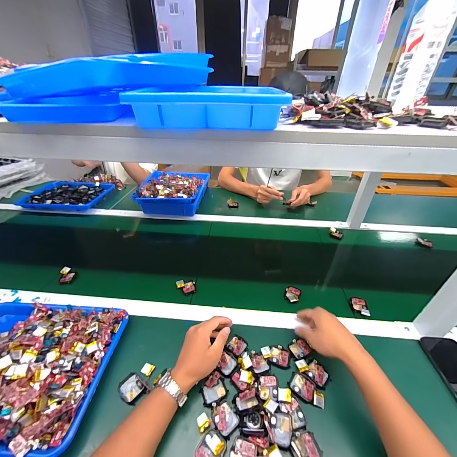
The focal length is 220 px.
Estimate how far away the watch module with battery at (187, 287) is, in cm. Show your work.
Endpoints: (176, 287), (196, 287)
Physical size ≈ 5.3 cm
Size in pixels = 196 − 176 = 20 px
Depth = focal length × physical size ÷ size in pixels = 220 × 5.3 ÷ 20 = 58.3 cm
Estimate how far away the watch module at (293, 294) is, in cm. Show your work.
Endpoints: (292, 286), (292, 303)
Physical size ≈ 4.6 cm
Size in pixels = 303 − 286 = 17 px
Depth = focal length × physical size ÷ size in pixels = 220 × 4.6 ÷ 17 = 59.5 cm
